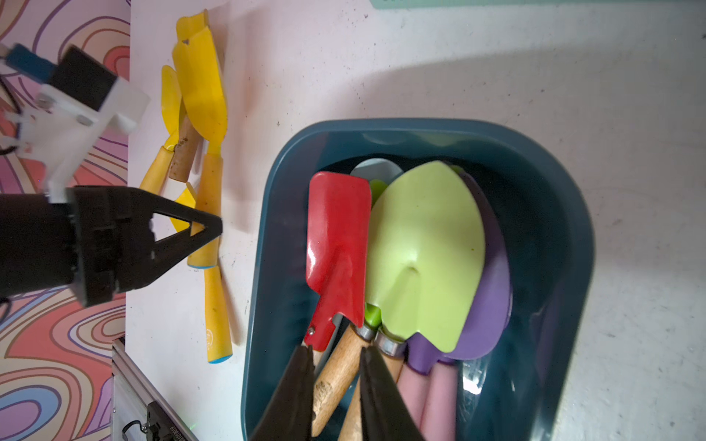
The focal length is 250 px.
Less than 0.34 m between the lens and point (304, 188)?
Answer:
yes
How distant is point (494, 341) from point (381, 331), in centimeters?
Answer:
6.3
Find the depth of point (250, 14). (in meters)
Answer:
0.274
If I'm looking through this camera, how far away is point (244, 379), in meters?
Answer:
0.194
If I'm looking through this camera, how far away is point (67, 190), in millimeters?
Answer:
153
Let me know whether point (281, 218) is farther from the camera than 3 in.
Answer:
yes
